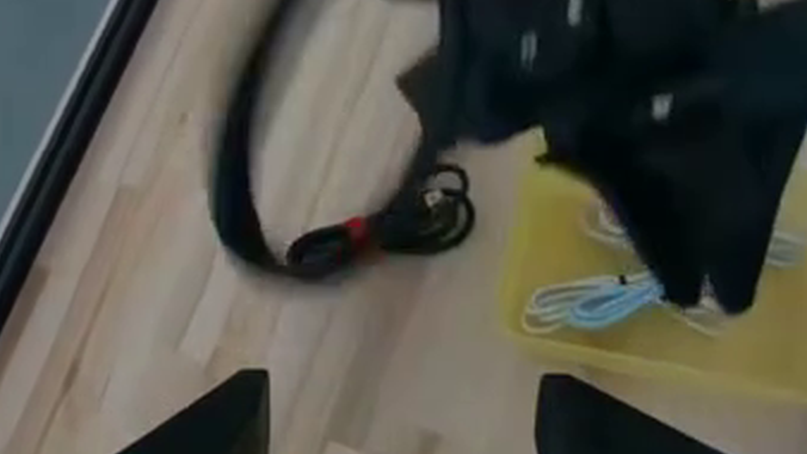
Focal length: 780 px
For alignment with the yellow bin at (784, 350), is a rightward move of the end effector required? Answer yes or no.
=> yes
What is the remaining forward travel for the fingers to reach the yellow bin?
=> 32.9 centimeters
